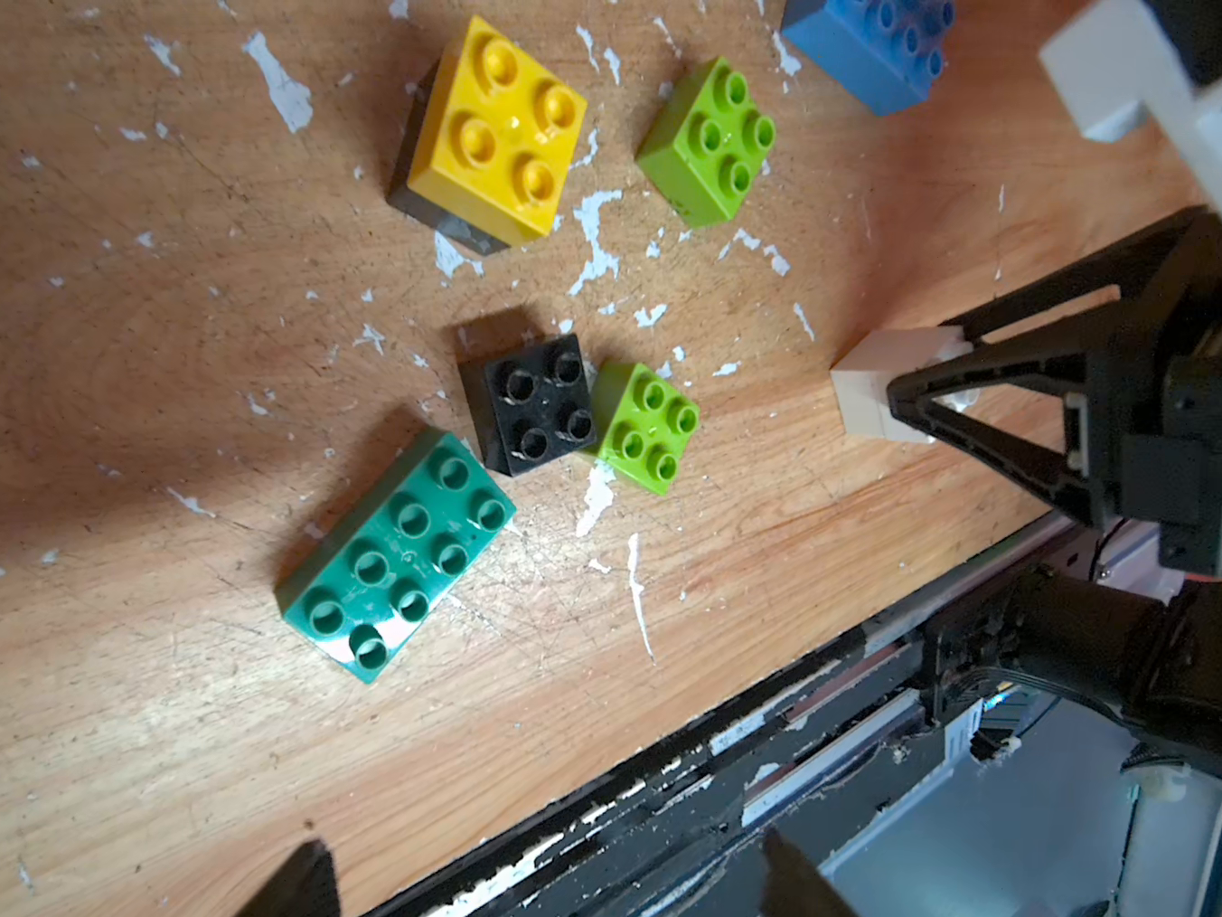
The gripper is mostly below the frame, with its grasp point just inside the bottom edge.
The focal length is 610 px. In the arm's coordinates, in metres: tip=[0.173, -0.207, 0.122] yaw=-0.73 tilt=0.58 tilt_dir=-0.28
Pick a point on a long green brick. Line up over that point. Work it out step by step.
Long green brick: at (398, 553)
Going straight down, the gripper lands at: (382, 658)
Error right in the image ≈ 0.007 m
Error up in the image ≈ 0.027 m
Image right, in the arm's axes = (cos(yaw), sin(yaw)) = (cos(-0.73), sin(-0.73)) = (0.745, -0.667)
Image up, in the arm's axes = (-sin(yaw), cos(yaw)) = (0.667, 0.745)
Move = error right * image right + error up * image up = 0.007 * (0.745, -0.667) + 0.027 * (0.667, 0.745) = (0.023, 0.015) m
Goal = tip + move = (0.173, -0.207) + (0.023, 0.015) = (0.196, -0.192) m
Distance to move = sqrt(0.023^2 + 0.015^2) = 0.027 m
Lined up already (within 0.02 m)? 0.027 >= 0.02, so no
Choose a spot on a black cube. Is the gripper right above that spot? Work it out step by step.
Black cube: at (531, 402)
Going straight down, the gripper lands at: (382, 658)
Error right in the image ≈ 0.047 m
Error up in the image ≈ 0.064 m
Image right, in the arm's axes = (cos(yaw), sin(yaw)) = (cos(-0.73), sin(-0.73)) = (0.745, -0.667)
Image up, in the arm's axes = (-sin(yaw), cos(yaw)) = (0.667, 0.745)
Move = error right * image right + error up * image up = 0.047 * (0.745, -0.667) + 0.064 * (0.667, 0.745) = (0.078, 0.016) m
Goal = tip + move = (0.173, -0.207) + (0.078, 0.016) = (0.251, -0.191) m
Distance to move = sqrt(0.078^2 + 0.016^2) = 0.080 m
Lined up (within 0.02 m)? 0.080 >= 0.02, so no
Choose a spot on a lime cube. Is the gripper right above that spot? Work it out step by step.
Lime cube: at (648, 428)
Going straight down, the gripper lands at: (382, 658)
Error right in the image ≈ 0.092 m
Error up in the image ≈ 0.055 m
Image right, in the arm's axes = (cos(yaw), sin(yaw)) = (cos(-0.73), sin(-0.73)) = (0.745, -0.667)
Image up, in the arm's axes = (-sin(yaw), cos(yaw)) = (0.667, 0.745)
Move = error right * image right + error up * image up = 0.092 * (0.745, -0.667) + 0.055 * (0.667, 0.745) = (0.105, -0.020) m
Goal = tip + move = (0.173, -0.207) + (0.105, -0.020) = (0.278, -0.227) m
Distance to move = sqrt(0.105^2 + (-0.020)^2) = 0.107 m
Lined up (within 0.02 m)? 0.107 >= 0.02, so no
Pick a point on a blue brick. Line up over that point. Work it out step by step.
Blue brick: at (872, 45)
Going straight down, the gripper lands at: (382, 658)
Error right in the image ≈ 0.184 m
Error up in the image ≈ 0.177 m
Image right, in the arm's axes = (cos(yaw), sin(yaw)) = (cos(-0.73), sin(-0.73)) = (0.745, -0.667)
Image up, in the arm's axes = (-sin(yaw), cos(yaw)) = (0.667, 0.745)
Move = error right * image right + error up * image up = 0.184 * (0.745, -0.667) + 0.177 * (0.667, 0.745) = (0.255, 0.009) m
Goal = tip + move = (0.173, -0.207) + (0.255, 0.009) = (0.428, -0.198) m
Distance to move = sqrt(0.255^2 + 0.009^2) = 0.255 m
Lined up already (within 0.02 m)? 0.255 >= 0.02, so no
